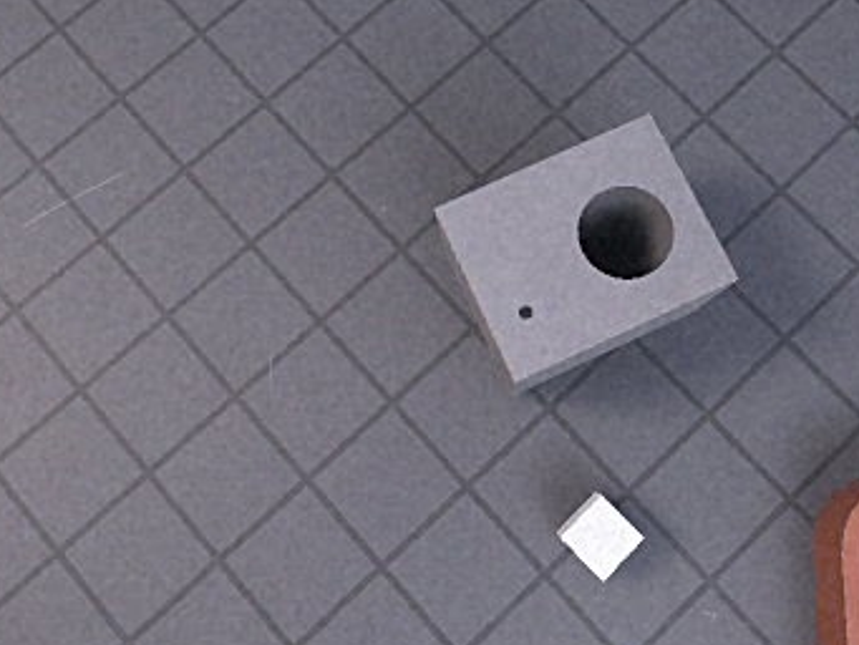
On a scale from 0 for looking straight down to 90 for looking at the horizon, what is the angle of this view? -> 10°
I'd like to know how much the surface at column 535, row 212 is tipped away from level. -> 0°
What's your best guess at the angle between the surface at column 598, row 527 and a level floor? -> 1°
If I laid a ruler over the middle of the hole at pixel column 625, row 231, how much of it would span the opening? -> 33 millimeters
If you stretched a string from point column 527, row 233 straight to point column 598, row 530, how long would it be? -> 114 millimeters
